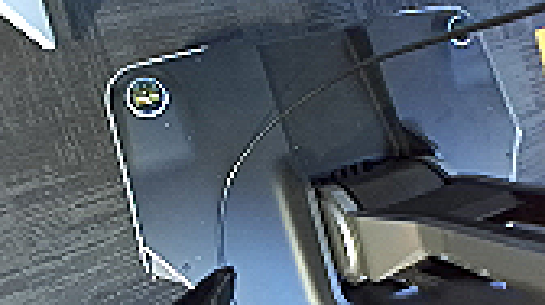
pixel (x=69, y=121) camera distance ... 0.621 m.
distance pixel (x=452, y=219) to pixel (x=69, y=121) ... 0.706 m.
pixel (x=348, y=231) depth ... 0.331 m.
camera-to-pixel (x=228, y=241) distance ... 0.391 m.
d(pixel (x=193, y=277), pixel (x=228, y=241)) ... 0.063 m.
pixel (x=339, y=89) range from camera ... 0.499 m.
